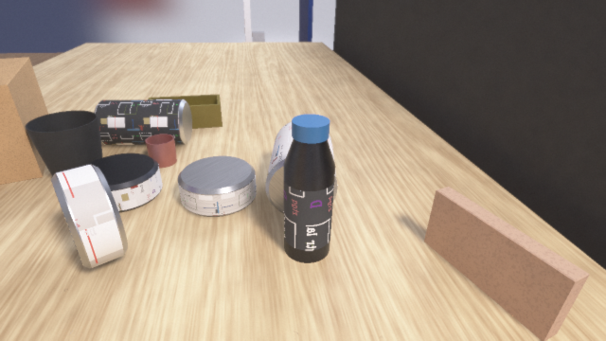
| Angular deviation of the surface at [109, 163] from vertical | 90° |
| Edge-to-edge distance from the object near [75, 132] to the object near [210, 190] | 12.1 centimetres |
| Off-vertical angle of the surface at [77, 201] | 50° |
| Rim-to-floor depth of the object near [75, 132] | 6.8 centimetres |
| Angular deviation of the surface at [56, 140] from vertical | 5° |
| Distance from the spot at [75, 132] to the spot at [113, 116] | 9.6 centimetres |
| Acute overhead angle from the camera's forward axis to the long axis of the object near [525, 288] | 27° |
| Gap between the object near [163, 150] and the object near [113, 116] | 1.6 centimetres |
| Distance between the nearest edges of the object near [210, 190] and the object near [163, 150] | 6.7 centimetres |
